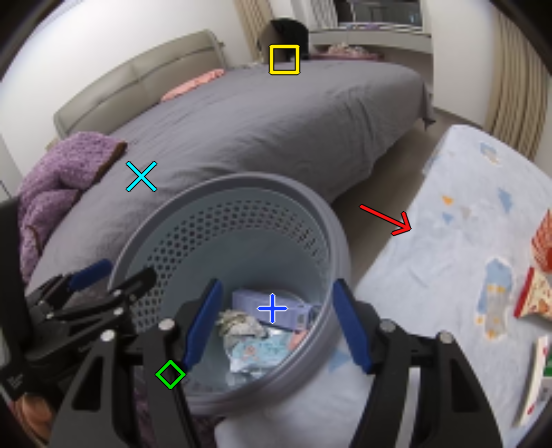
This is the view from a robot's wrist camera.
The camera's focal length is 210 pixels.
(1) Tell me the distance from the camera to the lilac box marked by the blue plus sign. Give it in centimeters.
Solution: ~35.5 centimeters
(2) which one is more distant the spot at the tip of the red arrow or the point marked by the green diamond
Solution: the spot at the tip of the red arrow
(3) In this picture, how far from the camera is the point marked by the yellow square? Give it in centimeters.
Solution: ~146.3 centimeters
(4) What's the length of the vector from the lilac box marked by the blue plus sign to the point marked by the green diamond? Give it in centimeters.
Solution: ~31.7 centimeters
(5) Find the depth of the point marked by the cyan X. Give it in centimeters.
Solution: ~32.5 centimeters
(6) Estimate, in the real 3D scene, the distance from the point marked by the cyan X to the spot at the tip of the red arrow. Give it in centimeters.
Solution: ~41.9 centimeters
